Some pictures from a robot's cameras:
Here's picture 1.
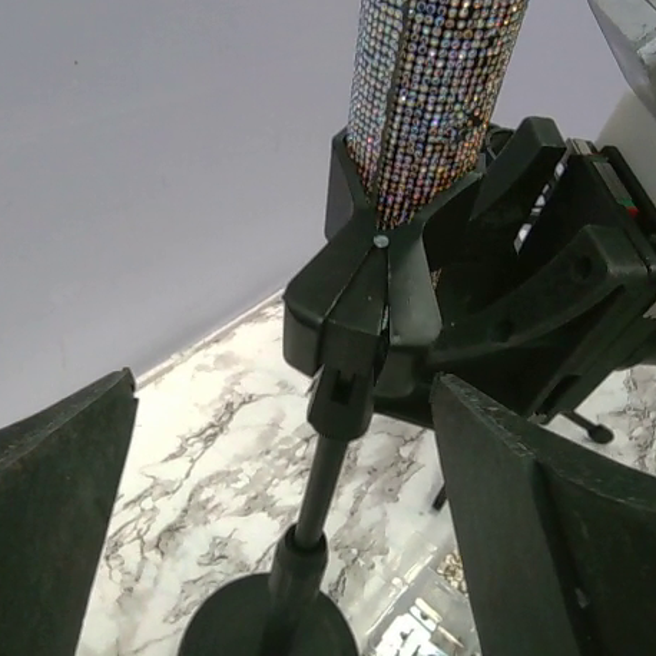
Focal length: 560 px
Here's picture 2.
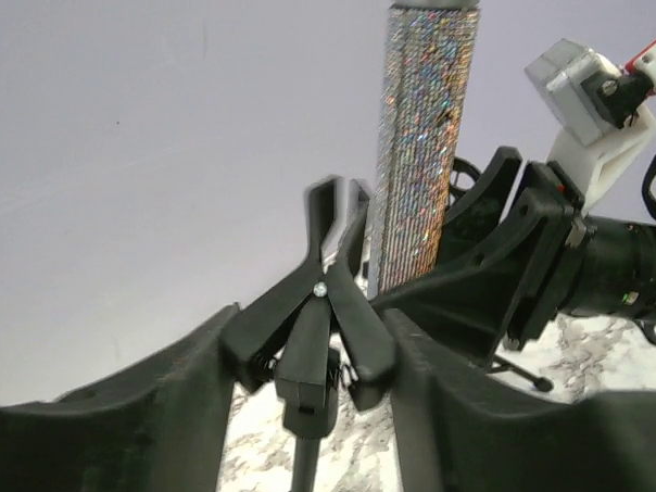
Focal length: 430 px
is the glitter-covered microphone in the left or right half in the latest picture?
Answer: right
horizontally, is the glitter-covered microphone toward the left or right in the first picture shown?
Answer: right
